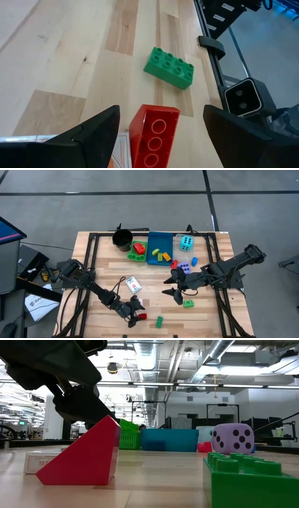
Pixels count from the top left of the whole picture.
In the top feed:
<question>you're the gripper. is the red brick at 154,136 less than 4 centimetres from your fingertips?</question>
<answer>Yep.</answer>
